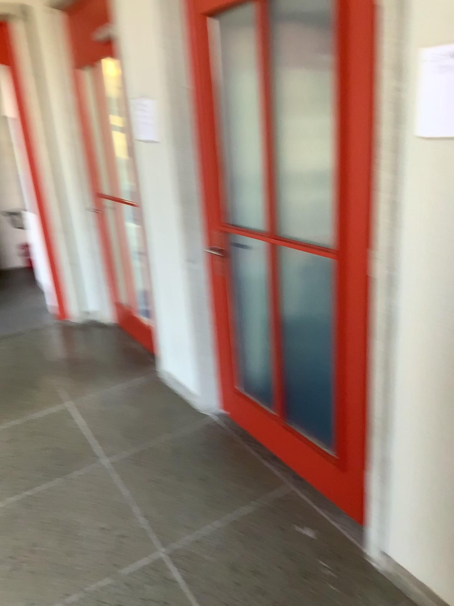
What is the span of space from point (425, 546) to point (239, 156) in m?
1.58

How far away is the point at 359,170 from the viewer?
143 cm

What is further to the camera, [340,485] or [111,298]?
[111,298]

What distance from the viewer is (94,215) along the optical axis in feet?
12.3

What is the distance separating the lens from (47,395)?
3.13 m

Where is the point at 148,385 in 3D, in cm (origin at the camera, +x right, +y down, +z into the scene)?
(-48, 56, 314)

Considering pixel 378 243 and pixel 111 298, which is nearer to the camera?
pixel 378 243

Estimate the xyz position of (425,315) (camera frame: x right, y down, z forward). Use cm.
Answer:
(56, 5, 141)

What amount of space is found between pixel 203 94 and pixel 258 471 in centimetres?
177

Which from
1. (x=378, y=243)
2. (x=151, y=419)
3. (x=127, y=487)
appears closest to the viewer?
(x=378, y=243)

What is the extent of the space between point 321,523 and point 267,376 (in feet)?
2.14

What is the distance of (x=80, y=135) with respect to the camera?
12.0 ft

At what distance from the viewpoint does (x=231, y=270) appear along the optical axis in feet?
8.63

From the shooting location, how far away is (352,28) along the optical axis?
1.36 m

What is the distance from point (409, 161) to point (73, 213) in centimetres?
322

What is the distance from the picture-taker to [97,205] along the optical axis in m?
3.64

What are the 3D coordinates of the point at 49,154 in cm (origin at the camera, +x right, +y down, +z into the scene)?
(-137, -111, 392)

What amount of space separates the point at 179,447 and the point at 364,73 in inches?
76.0

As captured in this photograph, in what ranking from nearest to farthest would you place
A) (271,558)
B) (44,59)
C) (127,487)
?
(271,558)
(127,487)
(44,59)

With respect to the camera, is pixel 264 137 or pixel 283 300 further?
pixel 283 300

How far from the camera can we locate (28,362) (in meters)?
3.58

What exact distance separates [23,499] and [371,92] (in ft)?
7.09

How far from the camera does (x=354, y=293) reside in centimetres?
158
